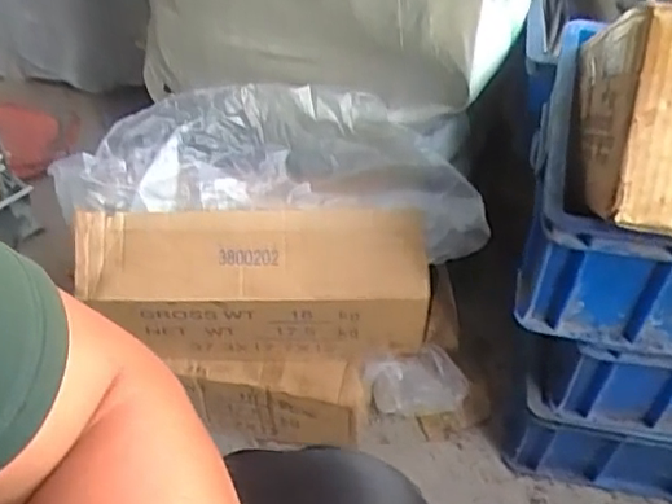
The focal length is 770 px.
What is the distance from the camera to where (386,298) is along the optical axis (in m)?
0.804

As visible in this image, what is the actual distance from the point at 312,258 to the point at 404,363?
17.1 centimetres

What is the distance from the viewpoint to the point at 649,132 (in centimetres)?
52.0

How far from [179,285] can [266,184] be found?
148 mm

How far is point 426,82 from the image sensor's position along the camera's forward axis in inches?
33.30

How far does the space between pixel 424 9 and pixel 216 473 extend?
1.785 ft

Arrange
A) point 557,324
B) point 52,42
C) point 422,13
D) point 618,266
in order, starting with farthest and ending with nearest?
point 52,42
point 422,13
point 557,324
point 618,266

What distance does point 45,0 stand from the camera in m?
1.233

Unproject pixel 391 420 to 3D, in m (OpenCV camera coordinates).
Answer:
(0.067, 0.203, 0.921)

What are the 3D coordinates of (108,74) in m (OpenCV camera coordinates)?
(-0.383, -0.298, 1.290)

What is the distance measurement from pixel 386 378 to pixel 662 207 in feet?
1.396

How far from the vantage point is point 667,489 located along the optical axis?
34.59 inches

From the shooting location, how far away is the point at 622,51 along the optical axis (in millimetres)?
562

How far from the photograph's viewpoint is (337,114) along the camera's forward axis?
2.842 feet

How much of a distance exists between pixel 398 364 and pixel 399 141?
0.250 m

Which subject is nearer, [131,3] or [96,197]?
[96,197]

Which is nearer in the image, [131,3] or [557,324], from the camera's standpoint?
[557,324]

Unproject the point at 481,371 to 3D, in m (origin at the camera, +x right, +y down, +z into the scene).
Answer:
(0.190, 0.156, 1.007)

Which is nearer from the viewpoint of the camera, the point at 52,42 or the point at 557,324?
the point at 557,324

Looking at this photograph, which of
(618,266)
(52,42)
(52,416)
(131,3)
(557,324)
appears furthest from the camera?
(52,42)

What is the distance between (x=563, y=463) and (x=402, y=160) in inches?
15.58

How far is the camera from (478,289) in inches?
39.24

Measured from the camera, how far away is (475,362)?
1.008 meters
